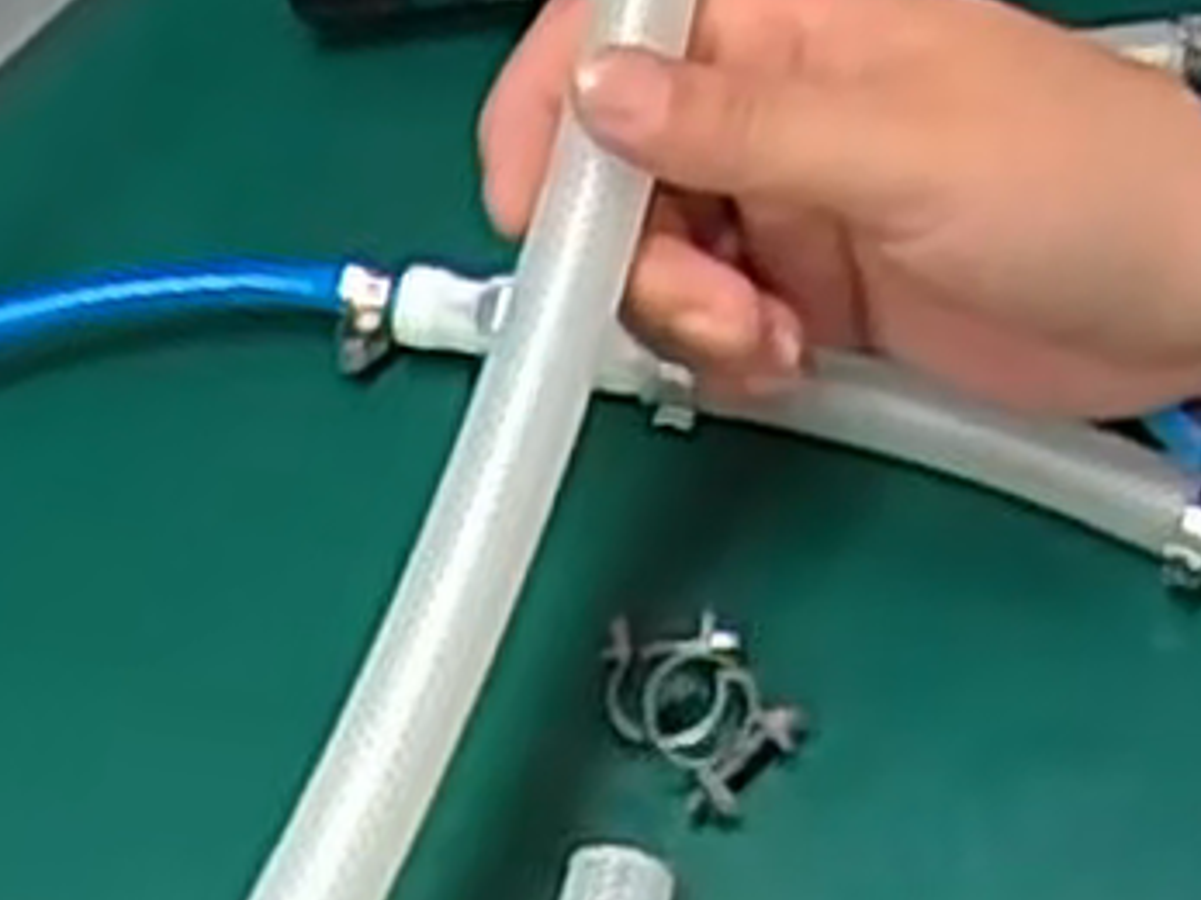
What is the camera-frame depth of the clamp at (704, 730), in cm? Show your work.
Edge pixels: (611, 620), (756, 778)
True span parallel to the image plane ≈ 3.8 cm
Apparent span = √((756 − 611)² + (778 − 620)²) = 214 px
Focal length ≈ 2600 px
Depth = focal length × true span / apparent span = 2600 × 3.8 / 214 = 46.2 cm
